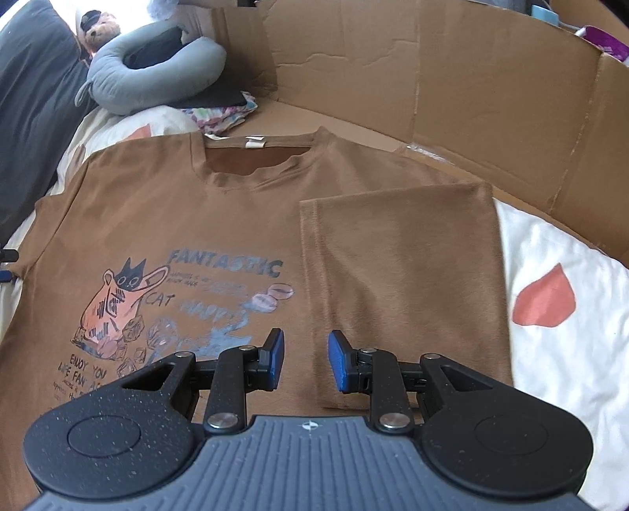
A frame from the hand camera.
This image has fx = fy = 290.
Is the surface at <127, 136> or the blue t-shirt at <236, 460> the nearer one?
I can't tell, because I don't see any blue t-shirt.
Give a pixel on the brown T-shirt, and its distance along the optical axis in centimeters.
<165, 219>, 29 cm
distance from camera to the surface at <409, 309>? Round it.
The surface at <409, 309> sits about 20 cm away.
